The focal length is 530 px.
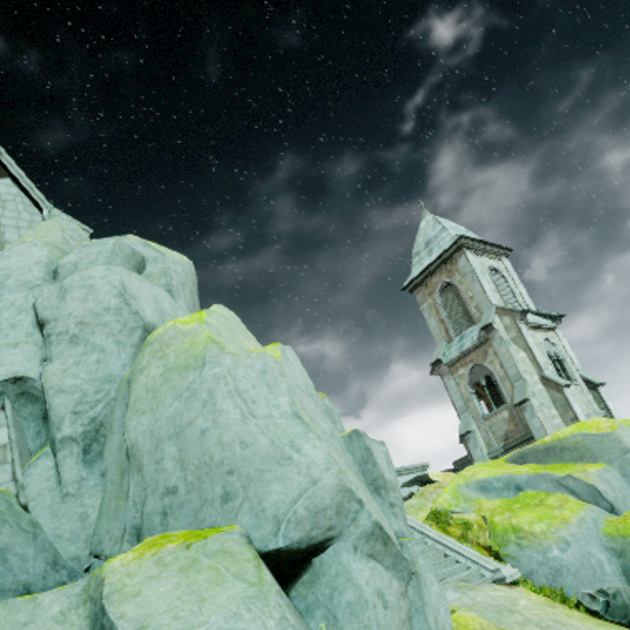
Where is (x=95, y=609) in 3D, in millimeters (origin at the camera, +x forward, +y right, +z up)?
(5023, -2097, -2832)

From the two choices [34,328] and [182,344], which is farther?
[34,328]

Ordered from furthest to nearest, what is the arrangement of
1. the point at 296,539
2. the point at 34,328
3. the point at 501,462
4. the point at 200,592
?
the point at 501,462 > the point at 34,328 > the point at 296,539 > the point at 200,592

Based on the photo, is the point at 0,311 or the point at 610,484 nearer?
the point at 0,311

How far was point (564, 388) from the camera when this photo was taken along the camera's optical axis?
27.9 meters

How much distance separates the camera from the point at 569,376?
30.7 m

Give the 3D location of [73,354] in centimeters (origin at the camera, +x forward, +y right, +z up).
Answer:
(1012, -452, -79)

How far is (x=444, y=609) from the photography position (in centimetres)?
953

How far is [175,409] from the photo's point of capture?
23.2 feet

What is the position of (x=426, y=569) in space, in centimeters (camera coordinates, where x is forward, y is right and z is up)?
(984, 212, -487)

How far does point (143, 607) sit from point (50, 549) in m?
4.90

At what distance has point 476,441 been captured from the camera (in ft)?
99.5

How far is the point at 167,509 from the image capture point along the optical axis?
21.8 ft

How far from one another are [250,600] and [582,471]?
17.5 metres

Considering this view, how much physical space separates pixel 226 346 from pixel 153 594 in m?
3.64

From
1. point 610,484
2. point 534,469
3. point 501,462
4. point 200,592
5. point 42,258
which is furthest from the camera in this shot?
point 501,462

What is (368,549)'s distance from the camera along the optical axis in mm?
6472

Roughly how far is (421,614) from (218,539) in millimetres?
3878

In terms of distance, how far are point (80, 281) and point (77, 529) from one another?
4.67 meters

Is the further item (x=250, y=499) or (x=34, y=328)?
(x=34, y=328)

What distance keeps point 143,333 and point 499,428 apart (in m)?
24.5

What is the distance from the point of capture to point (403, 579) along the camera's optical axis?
21.9ft

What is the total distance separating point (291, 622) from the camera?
16.3 feet
